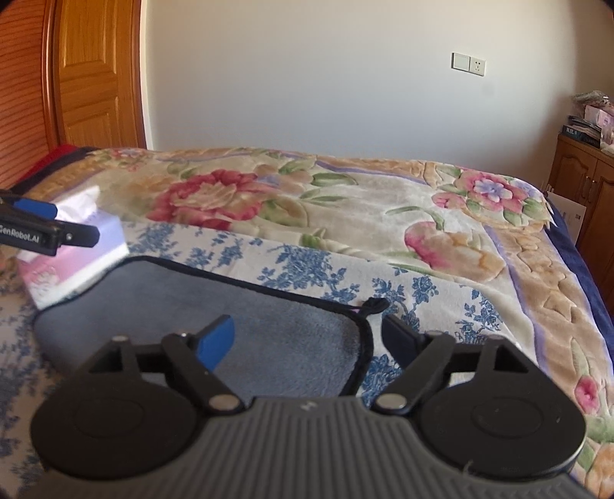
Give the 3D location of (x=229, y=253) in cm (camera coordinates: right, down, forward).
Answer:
(-9.5, 0.1, 33.3)

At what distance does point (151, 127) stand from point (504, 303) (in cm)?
207.6

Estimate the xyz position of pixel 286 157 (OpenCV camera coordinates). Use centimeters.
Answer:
(-5.6, -23.7, 68.6)

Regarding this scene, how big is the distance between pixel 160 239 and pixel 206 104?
4.673 ft

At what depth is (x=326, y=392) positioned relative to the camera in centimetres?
17.5

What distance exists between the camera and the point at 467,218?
479 mm

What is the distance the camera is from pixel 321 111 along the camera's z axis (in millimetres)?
1313

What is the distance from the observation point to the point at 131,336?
20.4 cm

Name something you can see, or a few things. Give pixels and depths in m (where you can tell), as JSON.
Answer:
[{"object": "towel", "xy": [230, 311]}, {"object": "wooden door", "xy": [96, 77], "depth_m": 1.032}]

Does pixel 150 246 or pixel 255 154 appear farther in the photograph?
pixel 255 154

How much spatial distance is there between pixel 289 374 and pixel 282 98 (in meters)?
1.442

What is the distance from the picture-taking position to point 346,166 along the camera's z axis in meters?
0.642

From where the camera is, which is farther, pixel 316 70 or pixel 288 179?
pixel 316 70

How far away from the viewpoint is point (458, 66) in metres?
0.992

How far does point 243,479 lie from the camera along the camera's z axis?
0.115 feet

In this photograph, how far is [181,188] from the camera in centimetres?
57.1

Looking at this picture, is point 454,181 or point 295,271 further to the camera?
point 454,181

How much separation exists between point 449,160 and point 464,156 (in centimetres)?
8.4
